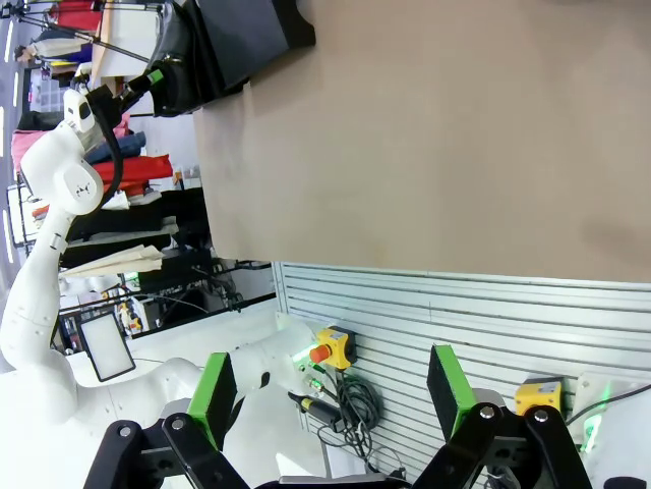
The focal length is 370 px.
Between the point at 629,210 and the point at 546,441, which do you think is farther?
the point at 629,210

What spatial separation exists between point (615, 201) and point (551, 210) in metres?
0.076

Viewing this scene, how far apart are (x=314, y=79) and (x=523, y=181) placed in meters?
0.379

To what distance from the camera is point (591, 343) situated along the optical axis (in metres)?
0.439

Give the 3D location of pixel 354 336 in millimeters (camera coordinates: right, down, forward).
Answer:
(68, 195, 844)

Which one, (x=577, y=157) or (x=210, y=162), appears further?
(x=210, y=162)

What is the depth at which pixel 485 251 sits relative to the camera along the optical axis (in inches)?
16.53

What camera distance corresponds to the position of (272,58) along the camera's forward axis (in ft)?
1.791

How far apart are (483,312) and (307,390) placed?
543mm

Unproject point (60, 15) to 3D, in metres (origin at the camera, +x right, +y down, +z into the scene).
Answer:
(-2.808, -2.512, 2.554)

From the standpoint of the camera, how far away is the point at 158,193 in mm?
1919

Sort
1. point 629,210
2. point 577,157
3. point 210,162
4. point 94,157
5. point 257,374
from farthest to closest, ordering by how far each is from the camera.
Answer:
point 94,157
point 210,162
point 257,374
point 577,157
point 629,210

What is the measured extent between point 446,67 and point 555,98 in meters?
0.145

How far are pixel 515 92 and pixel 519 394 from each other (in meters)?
0.440

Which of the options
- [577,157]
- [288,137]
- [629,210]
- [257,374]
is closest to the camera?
[629,210]

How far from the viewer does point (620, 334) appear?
40.0 centimetres

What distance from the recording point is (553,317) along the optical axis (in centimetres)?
48.5

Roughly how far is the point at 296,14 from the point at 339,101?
17.1 cm

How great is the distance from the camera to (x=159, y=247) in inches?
74.31

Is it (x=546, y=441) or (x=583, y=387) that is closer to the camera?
(x=546, y=441)

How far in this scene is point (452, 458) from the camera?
0.290 feet

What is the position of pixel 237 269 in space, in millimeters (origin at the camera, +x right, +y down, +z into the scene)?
(-676, 127, 2786)

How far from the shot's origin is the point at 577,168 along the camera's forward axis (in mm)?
314
